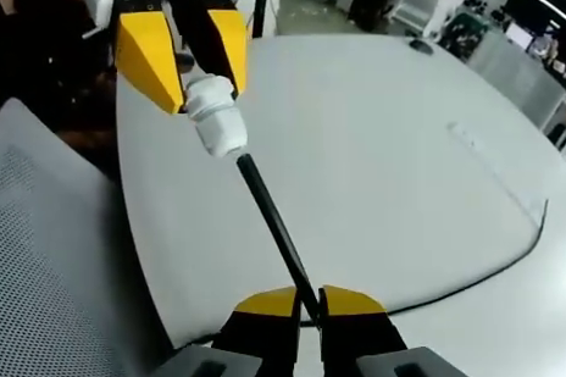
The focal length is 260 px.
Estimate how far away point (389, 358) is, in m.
0.050
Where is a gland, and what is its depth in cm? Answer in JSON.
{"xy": [214, 120], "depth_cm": 9.3}
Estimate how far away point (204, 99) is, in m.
0.092
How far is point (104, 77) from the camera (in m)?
0.615
